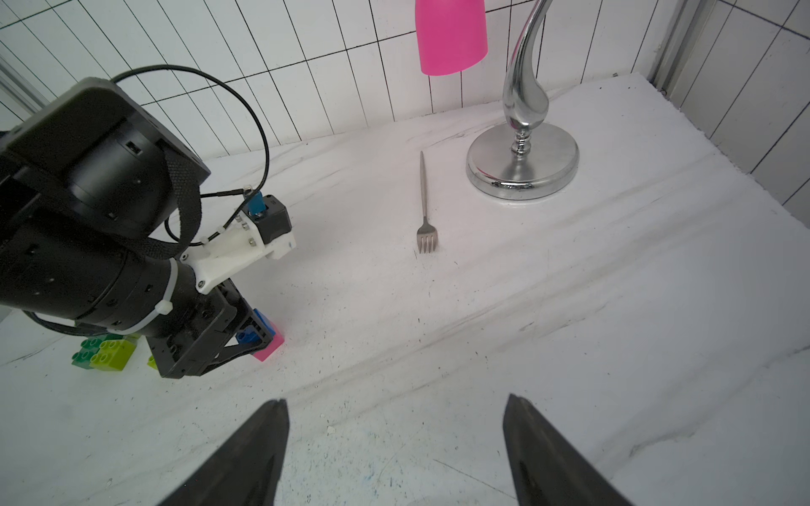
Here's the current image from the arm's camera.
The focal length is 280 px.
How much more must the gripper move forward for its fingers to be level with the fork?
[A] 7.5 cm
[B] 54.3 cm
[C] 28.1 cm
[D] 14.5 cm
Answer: [C] 28.1 cm
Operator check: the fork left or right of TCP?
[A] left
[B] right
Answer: [B] right
